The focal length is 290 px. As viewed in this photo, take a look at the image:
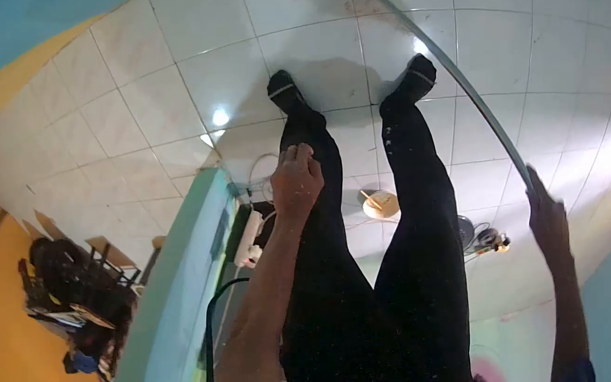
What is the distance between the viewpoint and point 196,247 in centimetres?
92.2

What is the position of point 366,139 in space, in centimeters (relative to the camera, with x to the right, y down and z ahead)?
(21.3, -17.9, 98.5)

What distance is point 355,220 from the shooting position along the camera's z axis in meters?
1.17

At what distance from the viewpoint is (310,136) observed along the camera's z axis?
0.82m

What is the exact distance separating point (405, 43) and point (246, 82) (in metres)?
0.51

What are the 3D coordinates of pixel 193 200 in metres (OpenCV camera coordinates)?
(-0.411, 0.036, 1.009)

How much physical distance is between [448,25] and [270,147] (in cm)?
74.3

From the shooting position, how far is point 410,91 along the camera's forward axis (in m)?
0.82

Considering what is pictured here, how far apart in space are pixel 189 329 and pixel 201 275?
0.20m

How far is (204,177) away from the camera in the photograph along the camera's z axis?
109.8 cm

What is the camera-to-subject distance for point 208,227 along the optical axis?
3.313ft

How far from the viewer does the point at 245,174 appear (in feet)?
3.82

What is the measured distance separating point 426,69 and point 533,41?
1.412 feet

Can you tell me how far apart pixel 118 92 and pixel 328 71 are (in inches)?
31.57

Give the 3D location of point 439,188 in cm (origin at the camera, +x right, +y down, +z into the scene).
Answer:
(28.8, -0.3, 57.6)

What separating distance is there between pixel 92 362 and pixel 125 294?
2.622 feet

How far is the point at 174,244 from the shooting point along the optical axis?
0.85 meters

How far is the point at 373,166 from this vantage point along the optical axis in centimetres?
106.2
